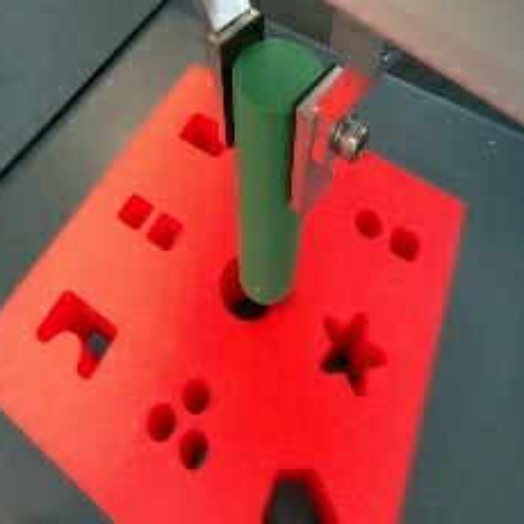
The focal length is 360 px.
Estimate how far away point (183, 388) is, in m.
0.189
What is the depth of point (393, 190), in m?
0.248
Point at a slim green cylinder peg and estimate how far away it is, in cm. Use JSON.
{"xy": [269, 78], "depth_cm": 12.0}
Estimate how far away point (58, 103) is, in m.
0.336
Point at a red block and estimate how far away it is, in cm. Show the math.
Pixel: (124, 354)
Endpoints: (53, 243), (418, 425)
Apparent size = sqrt((418 - 53)^2 + (425 - 243)^2) = 408 px
Actual size: about 22.8 cm
Distance = focal length * actual size / apparent size = 360 * 22.8 / 408 = 20.1 cm
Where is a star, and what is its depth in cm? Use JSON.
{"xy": [351, 351], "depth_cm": 22.6}
